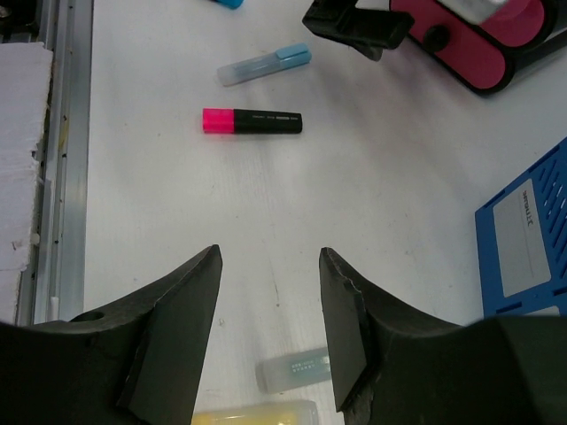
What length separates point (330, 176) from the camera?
0.355m

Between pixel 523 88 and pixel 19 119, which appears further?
pixel 523 88

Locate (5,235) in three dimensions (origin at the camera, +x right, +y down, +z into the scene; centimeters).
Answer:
(-23.7, 1.5, 29.3)

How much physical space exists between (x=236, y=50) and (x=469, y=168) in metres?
0.308

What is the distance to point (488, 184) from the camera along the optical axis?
14.53 inches

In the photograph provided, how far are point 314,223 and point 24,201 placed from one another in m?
0.264

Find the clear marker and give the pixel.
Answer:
[292,370]

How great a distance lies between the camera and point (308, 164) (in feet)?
1.181

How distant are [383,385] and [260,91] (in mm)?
384

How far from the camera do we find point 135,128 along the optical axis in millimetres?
360

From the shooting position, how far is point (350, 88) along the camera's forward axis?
417 millimetres

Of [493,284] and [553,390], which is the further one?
[493,284]

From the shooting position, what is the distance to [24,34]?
413 millimetres

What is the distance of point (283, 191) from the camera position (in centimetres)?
34.2

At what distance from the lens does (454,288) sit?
1.024ft

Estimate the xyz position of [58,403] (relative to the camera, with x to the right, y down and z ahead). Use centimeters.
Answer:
(-3.2, 2.7, 4.9)

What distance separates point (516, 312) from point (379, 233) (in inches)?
4.89

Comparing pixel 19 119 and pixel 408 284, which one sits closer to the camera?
pixel 408 284
